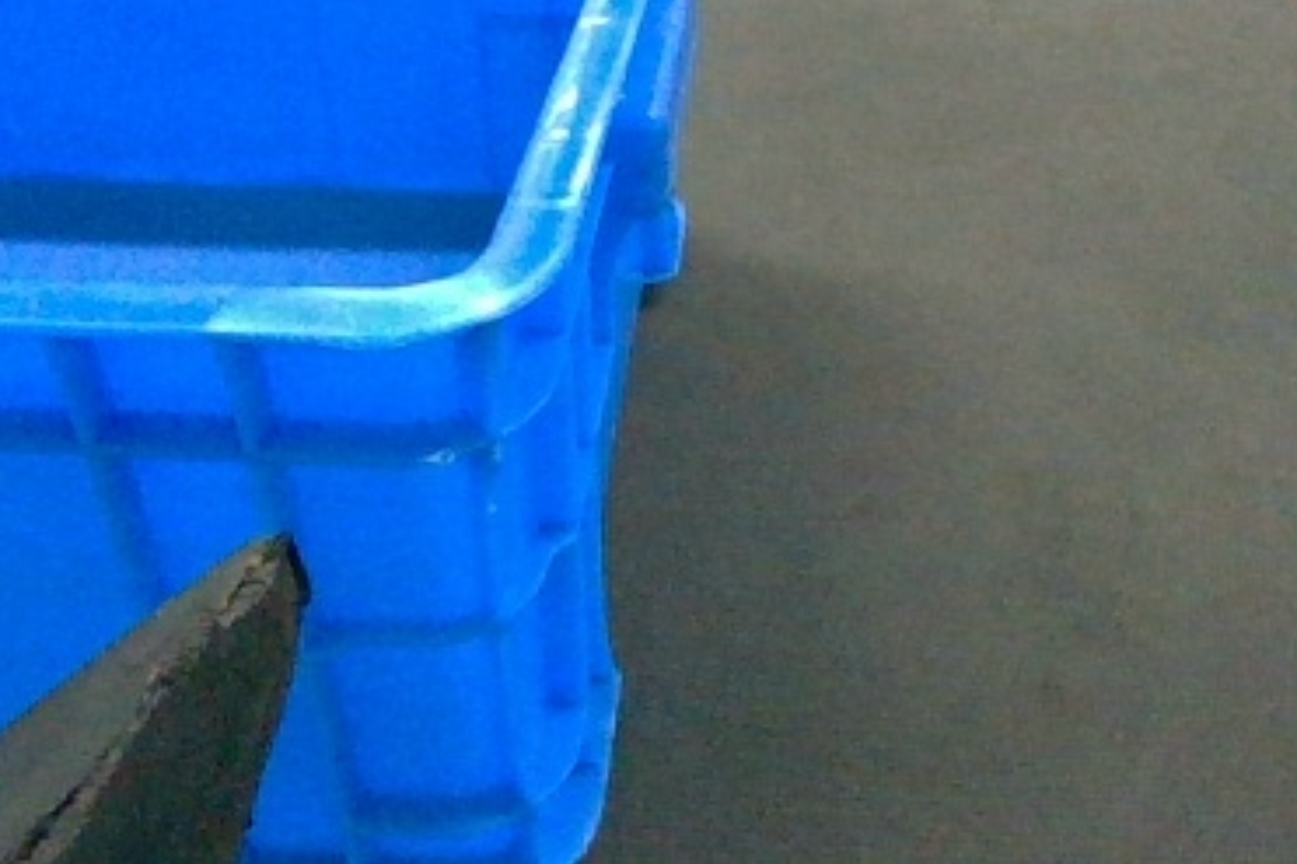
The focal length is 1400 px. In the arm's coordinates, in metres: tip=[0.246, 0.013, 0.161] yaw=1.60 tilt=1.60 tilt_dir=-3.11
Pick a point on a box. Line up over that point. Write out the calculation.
Box: pixel (33, 456)
Spot straight below the gripper: below the image
Gap right in the image ≈ -0.127 m
Gap up in the image ≈ 0.114 m
Image right, in the arm's axes = (cos(yaw), sin(yaw)) = (cos(1.60), sin(1.60)) = (-0.029, 1.000)
Image up, in the arm's axes = (-sin(yaw), cos(yaw)) = (-1.000, -0.029)
Move = gap right × image right + gap up × image up = -0.127 × (-0.029, 1.000) + 0.114 × (-1.000, -0.029) = (-0.110, -0.130) m
Goal = tip + move = (0.246, 0.013) + (-0.110, -0.130) = (0.136, -0.117) m
Distance to move = √((-0.110)² + (-0.130)²) = 0.170 m
Lined up to begin with (within 0.02 m)? 0.170 ≥ 0.02, so no
